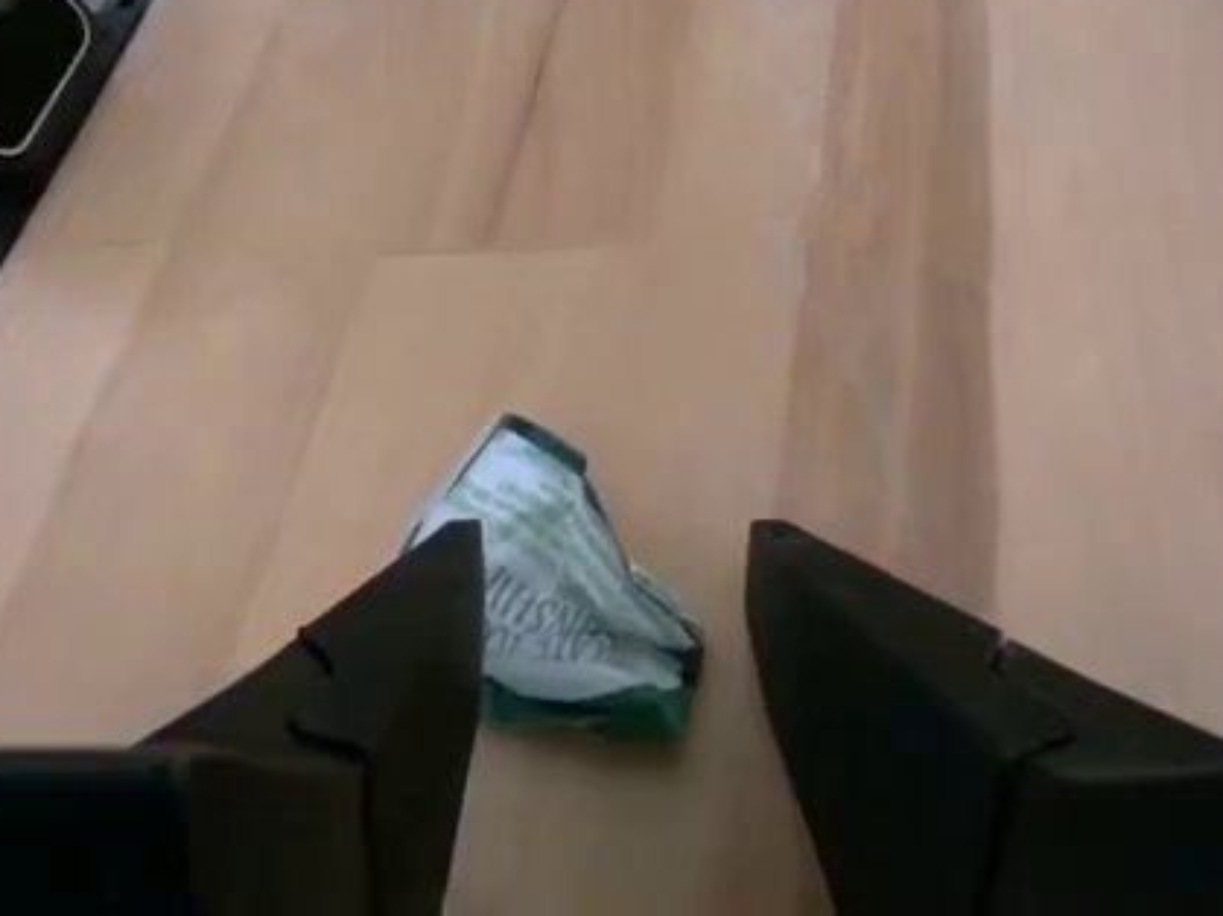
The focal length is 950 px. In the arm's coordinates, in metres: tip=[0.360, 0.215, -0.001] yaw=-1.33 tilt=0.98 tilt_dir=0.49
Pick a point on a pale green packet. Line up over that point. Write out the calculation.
Pale green packet: pixel (591, 637)
Going straight down, the gripper lands at: (611, 555)
Offset right in the picture: about -0.003 m
Offset up in the picture: about -0.009 m
Picture right, in the arm's axes = (cos(yaw), sin(yaw)) = (cos(-1.33), sin(-1.33)) = (0.238, -0.971)
Picture up, in the arm's axes = (-sin(yaw), cos(yaw)) = (0.971, 0.238)
Move = offset right * picture right + offset up * picture up = -0.003 * (0.238, -0.971) + (-0.009) * (0.971, 0.238) = (-0.009, 0.001) m
Goal = tip + move = (0.360, 0.215) + (-0.009, 0.001) = (0.351, 0.216) m
Distance to move = sqrt((-0.009)^2 + 0.001^2) = 0.009 m
Lined up to begin with (within 0.02 m)? 0.009 < 0.02, so yes
